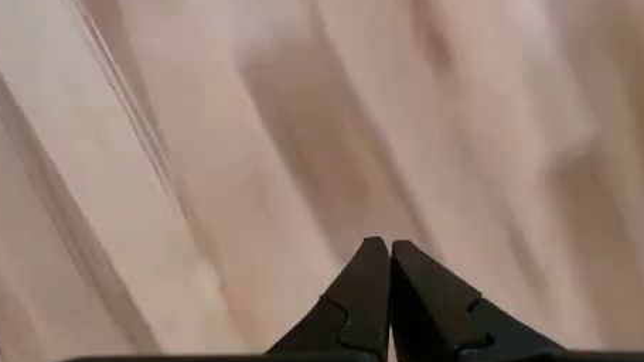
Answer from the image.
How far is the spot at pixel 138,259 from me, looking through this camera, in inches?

8.0 inches

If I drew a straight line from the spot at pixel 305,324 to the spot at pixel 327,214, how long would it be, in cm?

13.6 centimetres

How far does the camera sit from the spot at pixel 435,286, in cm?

7.8 centimetres

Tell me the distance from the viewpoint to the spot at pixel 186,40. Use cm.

19.2 centimetres

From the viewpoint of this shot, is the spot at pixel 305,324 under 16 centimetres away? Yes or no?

Yes

